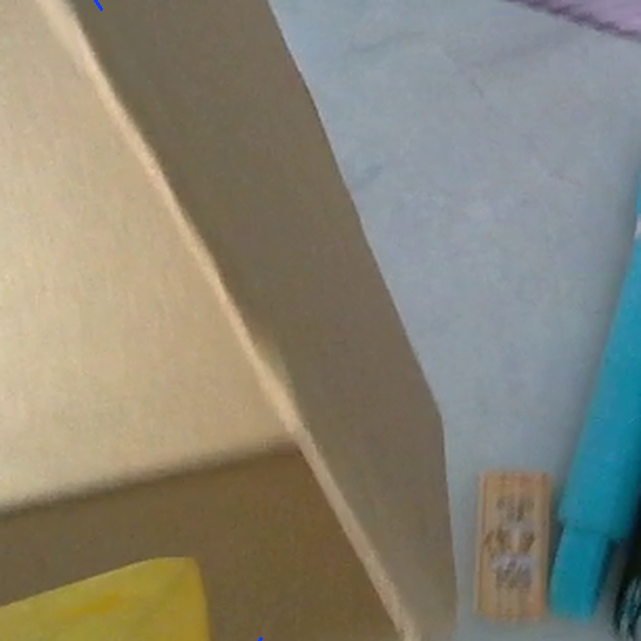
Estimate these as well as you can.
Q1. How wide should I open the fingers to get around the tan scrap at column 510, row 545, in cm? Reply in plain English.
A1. Roughly 3.0 cm.

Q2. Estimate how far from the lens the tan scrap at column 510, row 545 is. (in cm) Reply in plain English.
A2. 34.3 cm or so.

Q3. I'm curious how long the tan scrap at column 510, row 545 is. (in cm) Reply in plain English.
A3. Probably 6.1 cm.

